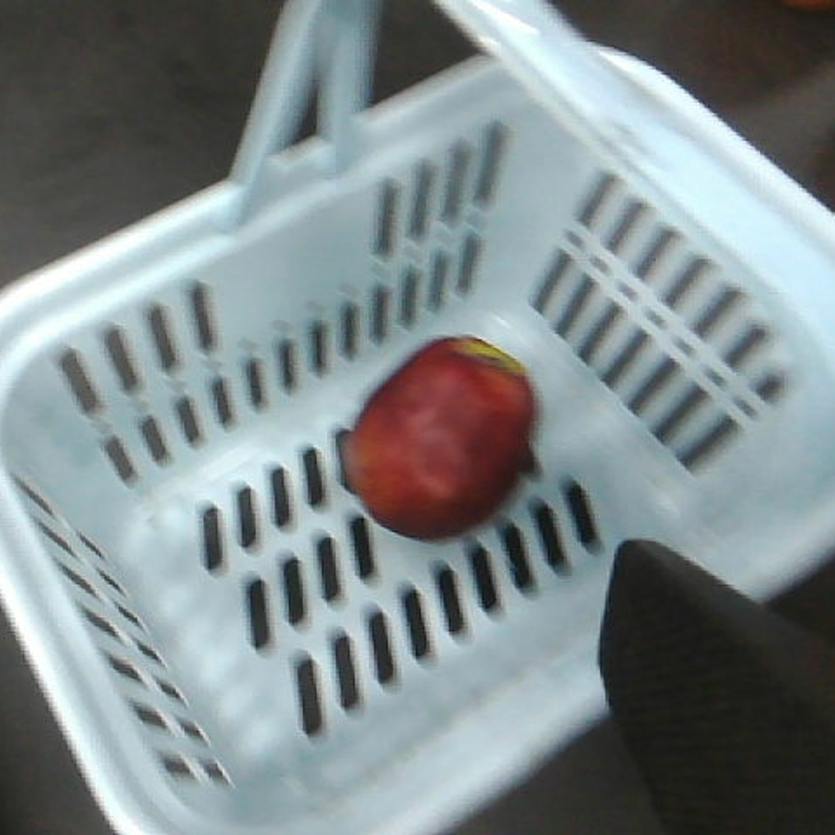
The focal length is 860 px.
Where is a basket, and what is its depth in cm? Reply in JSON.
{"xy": [261, 661], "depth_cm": 36.3}
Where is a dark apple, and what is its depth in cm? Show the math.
Location: (439, 442)
Edges: (384, 525), (503, 352)
Size in pixels = sqrt((503 - 384)**2 + (525 - 352)**2) = 210 px
True size ~ 8.5 cm
Depth = focal length * true size / size in pixels = 860 * 8.5 / 210 = 34.8 cm
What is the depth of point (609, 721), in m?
0.368
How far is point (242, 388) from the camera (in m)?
0.350
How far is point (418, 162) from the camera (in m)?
0.306
